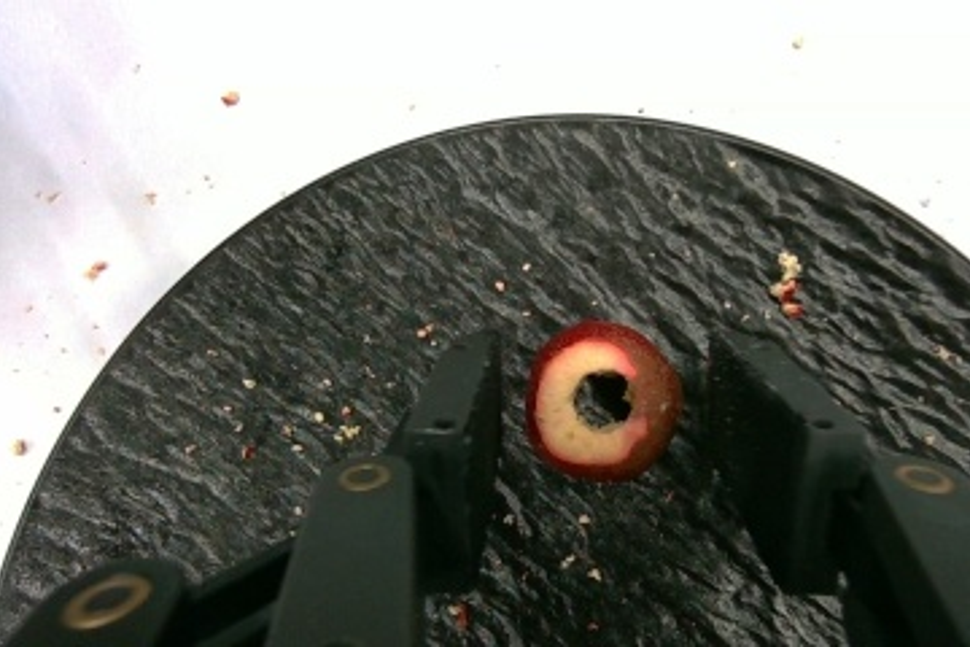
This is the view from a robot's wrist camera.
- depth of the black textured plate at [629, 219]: 120 millimeters
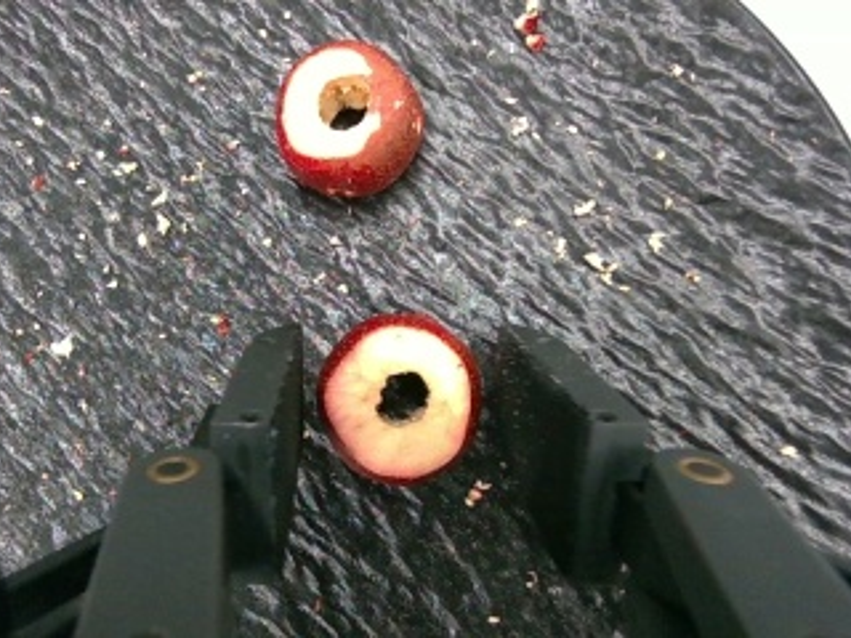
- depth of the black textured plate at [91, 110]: 130 millimeters
